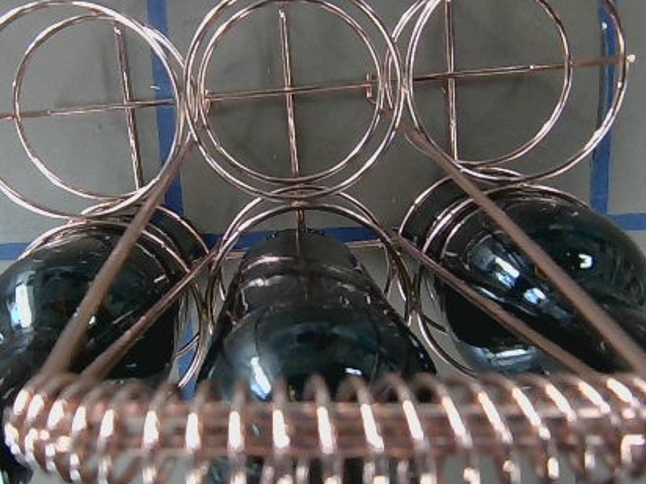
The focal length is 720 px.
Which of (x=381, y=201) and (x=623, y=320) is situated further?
(x=381, y=201)

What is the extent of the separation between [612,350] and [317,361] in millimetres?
76

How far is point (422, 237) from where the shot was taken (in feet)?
1.065

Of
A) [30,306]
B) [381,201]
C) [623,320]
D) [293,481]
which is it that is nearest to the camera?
[293,481]

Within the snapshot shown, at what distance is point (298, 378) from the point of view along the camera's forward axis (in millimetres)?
184

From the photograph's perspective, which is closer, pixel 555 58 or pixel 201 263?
pixel 201 263

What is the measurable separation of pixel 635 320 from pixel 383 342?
66 mm

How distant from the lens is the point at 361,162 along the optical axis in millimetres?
403

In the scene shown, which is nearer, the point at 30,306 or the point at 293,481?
the point at 293,481

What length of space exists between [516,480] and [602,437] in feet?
0.052

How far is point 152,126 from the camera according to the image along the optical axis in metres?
0.395

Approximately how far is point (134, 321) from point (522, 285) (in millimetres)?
132

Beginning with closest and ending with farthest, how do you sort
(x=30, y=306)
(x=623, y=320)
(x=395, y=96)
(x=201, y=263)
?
(x=623, y=320), (x=30, y=306), (x=201, y=263), (x=395, y=96)

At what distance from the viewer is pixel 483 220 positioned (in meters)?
0.277

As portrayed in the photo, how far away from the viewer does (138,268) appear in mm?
263

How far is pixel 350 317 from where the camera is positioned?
0.200 metres

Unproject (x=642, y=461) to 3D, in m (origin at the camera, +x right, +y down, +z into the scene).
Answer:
(0.041, 0.029, 0.096)

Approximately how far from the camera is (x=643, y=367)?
0.169 m

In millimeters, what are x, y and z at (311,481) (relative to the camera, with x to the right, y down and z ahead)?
(-2, 39, 118)

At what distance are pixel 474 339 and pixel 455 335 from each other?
0.014 meters

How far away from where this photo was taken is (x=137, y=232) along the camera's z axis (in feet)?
0.829

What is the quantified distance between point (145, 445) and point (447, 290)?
0.199 metres

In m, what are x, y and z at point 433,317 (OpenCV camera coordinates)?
(0.056, 0.038, 0.370)
